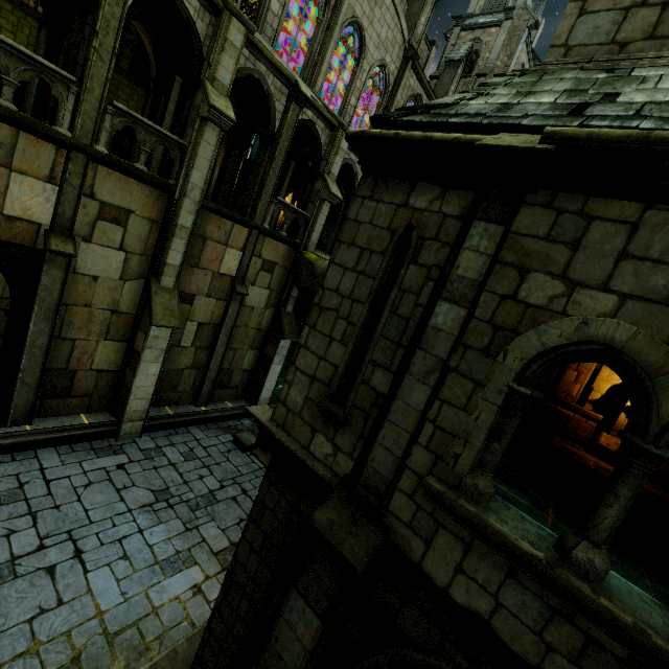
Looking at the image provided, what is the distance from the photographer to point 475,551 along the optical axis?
322 centimetres

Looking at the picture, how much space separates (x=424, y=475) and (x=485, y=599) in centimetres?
117

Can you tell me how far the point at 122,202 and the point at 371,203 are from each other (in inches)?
354

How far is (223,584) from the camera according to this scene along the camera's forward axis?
230 inches

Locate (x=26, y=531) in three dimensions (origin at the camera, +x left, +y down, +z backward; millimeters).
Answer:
(7129, 4563, -7746)

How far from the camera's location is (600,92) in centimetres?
363

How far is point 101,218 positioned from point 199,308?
14.5 ft

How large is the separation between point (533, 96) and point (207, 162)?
32.0ft

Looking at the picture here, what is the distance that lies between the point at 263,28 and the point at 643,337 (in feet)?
58.5

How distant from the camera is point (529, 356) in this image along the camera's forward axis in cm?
309

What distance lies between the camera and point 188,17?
379 inches

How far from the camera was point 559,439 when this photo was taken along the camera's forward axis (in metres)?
12.0

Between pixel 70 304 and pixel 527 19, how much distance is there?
3630 centimetres

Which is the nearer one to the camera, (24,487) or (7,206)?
(7,206)

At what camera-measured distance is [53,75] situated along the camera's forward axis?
25.8ft

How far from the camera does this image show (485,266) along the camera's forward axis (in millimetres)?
3408

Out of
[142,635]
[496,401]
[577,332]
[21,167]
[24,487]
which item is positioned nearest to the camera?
[577,332]

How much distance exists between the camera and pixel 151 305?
10.8 m

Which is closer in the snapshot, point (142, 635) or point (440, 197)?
point (440, 197)

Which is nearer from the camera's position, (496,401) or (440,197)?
(496,401)

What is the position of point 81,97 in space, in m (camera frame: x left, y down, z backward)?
(6.33, -5.92, -8.36)

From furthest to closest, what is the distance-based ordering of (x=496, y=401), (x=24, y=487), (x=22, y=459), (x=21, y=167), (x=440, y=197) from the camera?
(x=22, y=459)
(x=24, y=487)
(x=21, y=167)
(x=440, y=197)
(x=496, y=401)

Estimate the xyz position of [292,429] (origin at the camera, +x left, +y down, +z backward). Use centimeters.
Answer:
(61, 137, -485)
